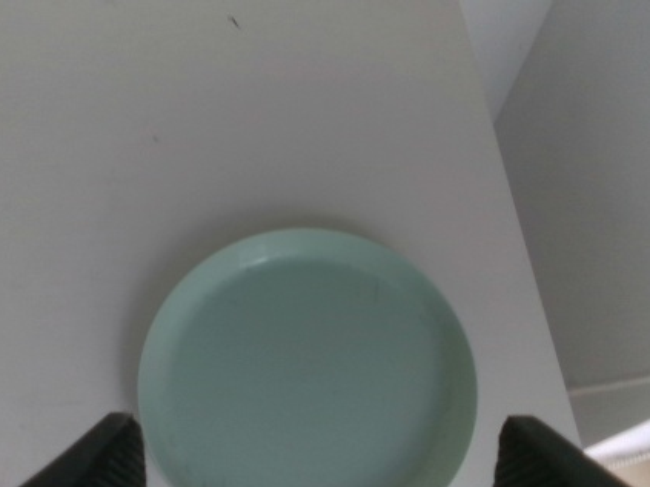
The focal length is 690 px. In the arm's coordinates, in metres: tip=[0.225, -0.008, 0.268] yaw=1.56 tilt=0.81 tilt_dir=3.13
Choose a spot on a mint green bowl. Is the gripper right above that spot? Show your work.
Mint green bowl: pixel (309, 389)
Spot straight below the gripper: below the image
Offset right in the image: about 0.007 m
Offset up in the image: about 0.092 m
Image right, in the arm's axes = (cos(yaw), sin(yaw)) = (cos(1.56), sin(1.56)) = (0.011, 1.000)
Image up, in the arm's axes = (-sin(yaw), cos(yaw)) = (-1.000, 0.011)
Move = offset right * image right + offset up * image up = 0.007 * (0.011, 1.000) + 0.092 * (-1.000, 0.011) = (-0.092, 0.008) m
New position = tip + move = (0.225, -0.008) + (-0.092, 0.008) = (0.133, 0.000) m
Distance to move = sqrt((-0.092)^2 + 0.008^2) = 0.092 m
Lined up (within 0.02 m)? 0.092 >= 0.02, so no
